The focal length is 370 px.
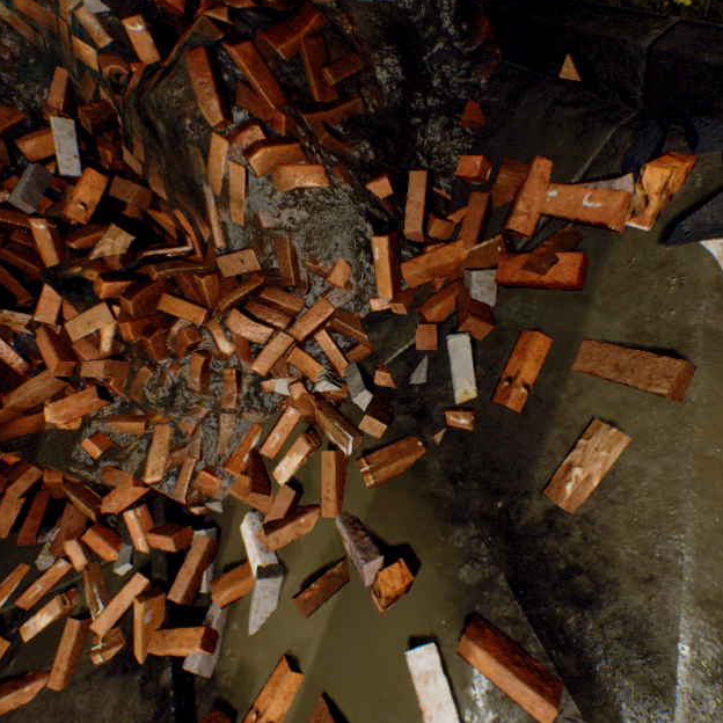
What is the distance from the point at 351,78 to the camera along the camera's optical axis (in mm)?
1793

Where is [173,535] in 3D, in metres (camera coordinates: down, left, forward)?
(0.96, 1.03, 2.04)

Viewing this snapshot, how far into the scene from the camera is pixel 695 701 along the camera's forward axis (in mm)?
973

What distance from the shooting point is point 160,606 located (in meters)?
1.93

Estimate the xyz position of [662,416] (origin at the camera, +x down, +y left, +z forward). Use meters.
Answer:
(0.17, -0.96, 1.19)

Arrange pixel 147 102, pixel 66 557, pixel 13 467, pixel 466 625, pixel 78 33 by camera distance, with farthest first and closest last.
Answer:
pixel 13 467 → pixel 66 557 → pixel 78 33 → pixel 147 102 → pixel 466 625

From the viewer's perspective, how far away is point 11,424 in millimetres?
2218

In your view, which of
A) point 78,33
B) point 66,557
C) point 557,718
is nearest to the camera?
point 557,718

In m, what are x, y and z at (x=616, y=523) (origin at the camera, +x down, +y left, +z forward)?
(0.51, -0.81, 1.18)

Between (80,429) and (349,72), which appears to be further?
(80,429)

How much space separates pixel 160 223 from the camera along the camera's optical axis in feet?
7.73

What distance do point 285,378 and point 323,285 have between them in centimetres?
58

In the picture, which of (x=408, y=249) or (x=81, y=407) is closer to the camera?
(x=408, y=249)

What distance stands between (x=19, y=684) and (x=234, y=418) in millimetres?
1756

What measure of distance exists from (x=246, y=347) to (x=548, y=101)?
5.86ft

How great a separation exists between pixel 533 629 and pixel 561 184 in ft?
5.25

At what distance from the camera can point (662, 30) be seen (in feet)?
3.80

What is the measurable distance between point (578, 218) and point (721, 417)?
798 millimetres

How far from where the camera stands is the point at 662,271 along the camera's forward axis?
48.6 inches

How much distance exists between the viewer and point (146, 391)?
2077 mm

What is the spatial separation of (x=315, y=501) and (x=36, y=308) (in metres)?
2.10

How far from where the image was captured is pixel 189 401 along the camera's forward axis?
6.83 ft

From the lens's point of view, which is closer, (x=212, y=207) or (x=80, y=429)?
(x=212, y=207)
